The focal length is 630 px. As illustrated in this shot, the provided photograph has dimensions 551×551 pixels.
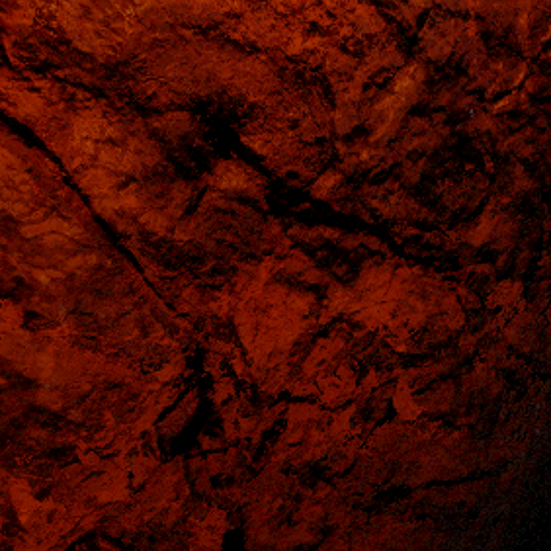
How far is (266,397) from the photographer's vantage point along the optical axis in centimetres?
148

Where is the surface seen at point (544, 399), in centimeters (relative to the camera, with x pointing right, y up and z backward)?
(96, -44, -209)

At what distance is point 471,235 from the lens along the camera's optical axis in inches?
69.1

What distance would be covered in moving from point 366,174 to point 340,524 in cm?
90

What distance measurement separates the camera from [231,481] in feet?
4.59

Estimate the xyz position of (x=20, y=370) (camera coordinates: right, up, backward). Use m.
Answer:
(-0.44, -0.18, -1.15)

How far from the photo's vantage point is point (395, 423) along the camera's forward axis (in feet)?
5.49

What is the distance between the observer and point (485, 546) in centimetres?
193

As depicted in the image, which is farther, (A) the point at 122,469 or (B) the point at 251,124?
(B) the point at 251,124

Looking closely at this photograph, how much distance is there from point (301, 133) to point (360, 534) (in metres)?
1.04

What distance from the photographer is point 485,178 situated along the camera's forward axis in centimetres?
174

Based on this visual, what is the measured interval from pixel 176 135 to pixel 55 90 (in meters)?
0.23

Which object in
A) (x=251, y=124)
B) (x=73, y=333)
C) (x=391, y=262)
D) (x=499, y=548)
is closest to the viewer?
(x=73, y=333)

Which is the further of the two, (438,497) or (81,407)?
(438,497)

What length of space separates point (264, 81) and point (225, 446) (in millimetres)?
778

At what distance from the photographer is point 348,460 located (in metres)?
1.60

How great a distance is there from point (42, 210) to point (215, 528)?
2.43 feet

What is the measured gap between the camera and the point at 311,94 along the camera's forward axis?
1.42m

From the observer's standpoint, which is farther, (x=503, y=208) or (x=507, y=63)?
(x=503, y=208)

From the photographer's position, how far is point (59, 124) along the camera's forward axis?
119cm

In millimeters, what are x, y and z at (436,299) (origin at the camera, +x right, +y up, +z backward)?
(452, -72, -1713)

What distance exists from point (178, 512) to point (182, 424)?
0.19m

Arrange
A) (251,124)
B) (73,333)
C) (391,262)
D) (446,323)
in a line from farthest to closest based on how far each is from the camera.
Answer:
(446,323), (391,262), (251,124), (73,333)
